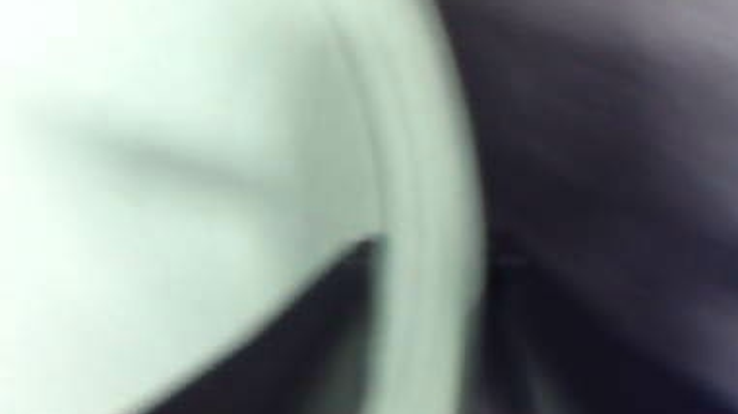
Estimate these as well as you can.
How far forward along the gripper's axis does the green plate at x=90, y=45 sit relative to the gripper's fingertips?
It's 46 millimeters.
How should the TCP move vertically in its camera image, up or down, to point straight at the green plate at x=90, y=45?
Up, in the camera frame.
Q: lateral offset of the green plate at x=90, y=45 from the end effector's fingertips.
Roughly 66 millimeters left.
